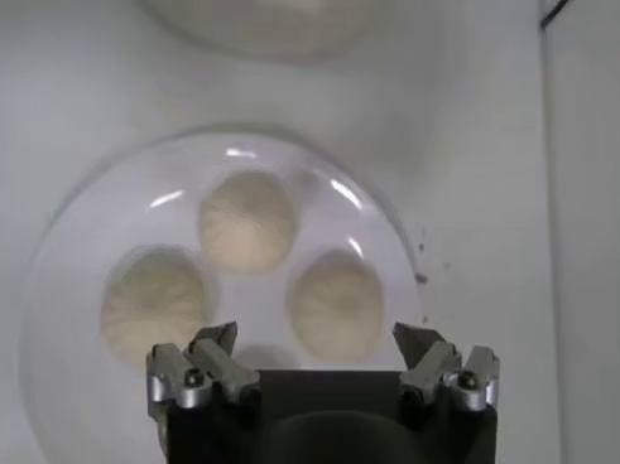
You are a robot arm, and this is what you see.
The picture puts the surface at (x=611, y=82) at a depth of 374 millimetres.
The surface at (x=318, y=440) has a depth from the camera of 122 millimetres.
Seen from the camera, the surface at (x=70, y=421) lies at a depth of 297 millimetres.
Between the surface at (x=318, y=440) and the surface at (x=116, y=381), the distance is 243 millimetres.
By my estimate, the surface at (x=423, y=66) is 392 millimetres from the camera.
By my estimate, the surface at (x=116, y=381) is 307 millimetres from the camera.
